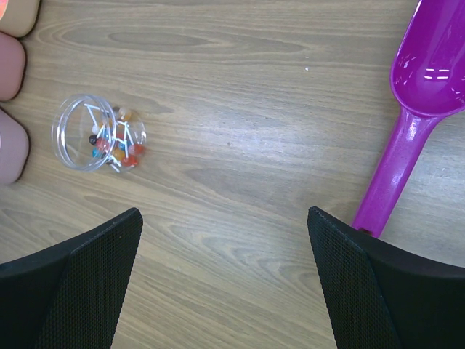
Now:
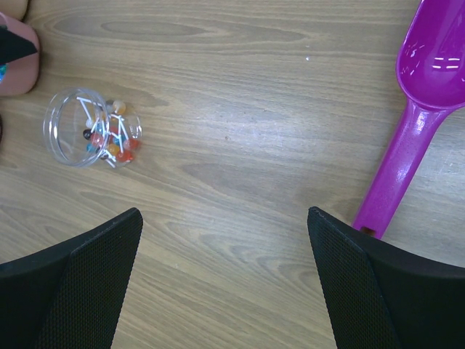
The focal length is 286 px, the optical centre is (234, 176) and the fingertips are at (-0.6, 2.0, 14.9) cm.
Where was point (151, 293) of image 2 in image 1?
[153, 296]
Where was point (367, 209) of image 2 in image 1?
[364, 211]
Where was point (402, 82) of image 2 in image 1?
[395, 91]
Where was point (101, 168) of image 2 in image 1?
[106, 172]
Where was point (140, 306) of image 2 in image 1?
[142, 309]
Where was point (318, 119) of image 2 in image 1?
[317, 126]
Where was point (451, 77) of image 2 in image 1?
[442, 87]
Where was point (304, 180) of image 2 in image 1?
[304, 184]
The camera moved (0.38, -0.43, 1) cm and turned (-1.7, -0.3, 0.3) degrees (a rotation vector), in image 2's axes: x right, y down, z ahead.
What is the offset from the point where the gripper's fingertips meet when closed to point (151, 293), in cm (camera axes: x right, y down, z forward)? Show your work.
Match in image 1: (153, 296)
Lens distortion: small
With the camera's turn undone = (153, 296) rotated by (1.7, 0.3, -0.3) degrees = (156, 286)
Shift in y = 286 - 293 = -7 px, too small to triangulate
Depth by eye ≈ 32.6 cm
Right of the camera ≈ -9.5 cm
Down from the camera ≈ 13.5 cm
From the fingertips = (right, down, depth) - fingertips = (-9.5, 13.5, 32.6) - (-0.6, 2.0, 14.9) = (-8.9, 11.5, 17.7) cm
Between the fingers? no
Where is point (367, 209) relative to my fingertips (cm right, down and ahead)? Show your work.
Match in image 1: (364, 211)
Lens distortion: small
With the camera's turn undone = (364, 211) rotated by (1.7, 0.3, -0.3) degrees = (366, 202)
Shift in y = 202 - 209 = -7 px, too small to triangulate
Depth by eye ≈ 20.7 cm
Right of the camera = (x - centre x) × depth / focal length = (367 - 234) × 20.7 / 286 = 9.6 cm
Down from the camera = (y - centre y) × depth / focal length = (209 - 176) × 20.7 / 286 = 2.4 cm
From the fingertips = (right, down, depth) - fingertips = (9.6, 2.4, 20.7) - (-0.6, 2.0, 14.9) = (10.2, 0.4, 5.8) cm
Between the fingers? no
